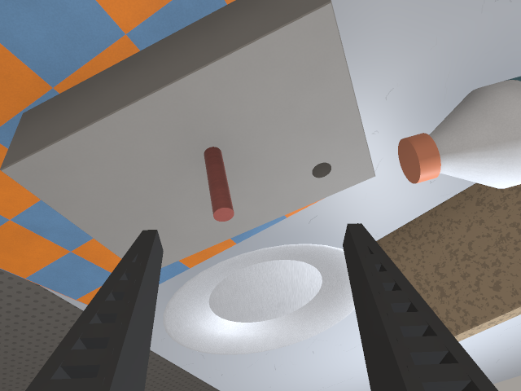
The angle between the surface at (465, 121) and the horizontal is 89°.
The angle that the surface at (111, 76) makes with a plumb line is 0°.
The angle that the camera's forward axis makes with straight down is 47°.
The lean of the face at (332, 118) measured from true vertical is 90°.
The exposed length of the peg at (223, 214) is 4.1cm.
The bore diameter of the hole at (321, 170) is 1.1cm.
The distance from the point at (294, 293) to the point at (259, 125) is 25.3cm.
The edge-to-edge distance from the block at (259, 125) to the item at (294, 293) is 5.3cm.
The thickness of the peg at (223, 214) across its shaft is 0.9cm.
